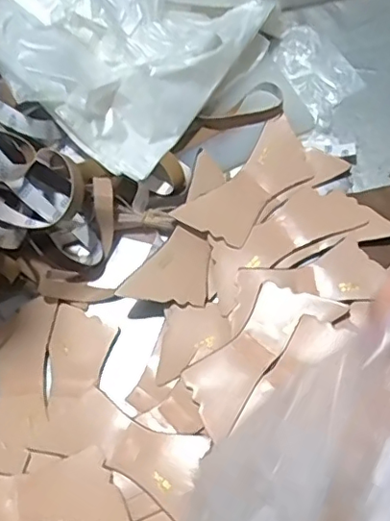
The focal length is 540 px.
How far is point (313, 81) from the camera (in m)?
0.806
